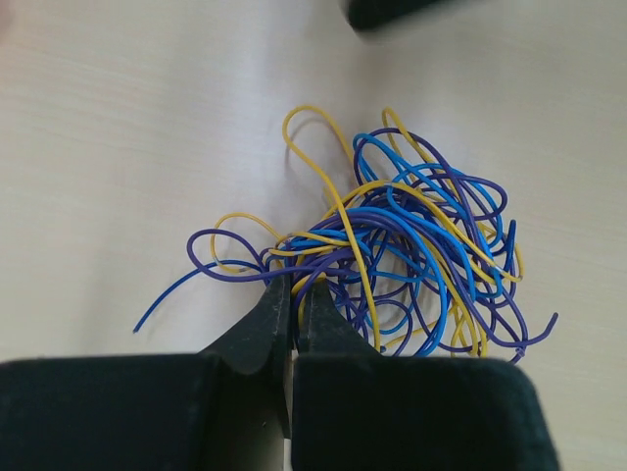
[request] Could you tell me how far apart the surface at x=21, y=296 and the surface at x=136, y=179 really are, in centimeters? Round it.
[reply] 7 cm
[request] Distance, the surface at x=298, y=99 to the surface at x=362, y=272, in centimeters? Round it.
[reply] 10 cm
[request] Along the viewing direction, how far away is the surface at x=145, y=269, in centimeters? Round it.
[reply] 18 cm
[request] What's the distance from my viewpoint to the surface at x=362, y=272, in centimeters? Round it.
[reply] 13 cm
